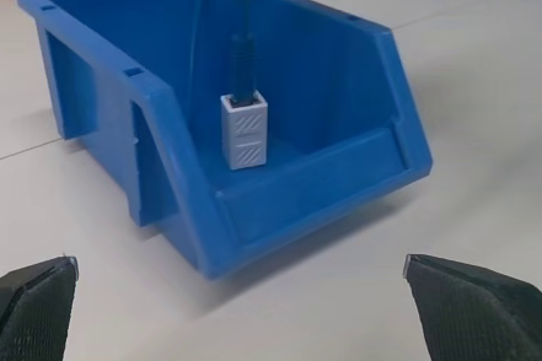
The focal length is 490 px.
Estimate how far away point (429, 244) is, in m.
0.235
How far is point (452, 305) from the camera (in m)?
0.085
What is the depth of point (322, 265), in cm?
22.6
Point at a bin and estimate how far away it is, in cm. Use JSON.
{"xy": [301, 208], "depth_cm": 20.1}
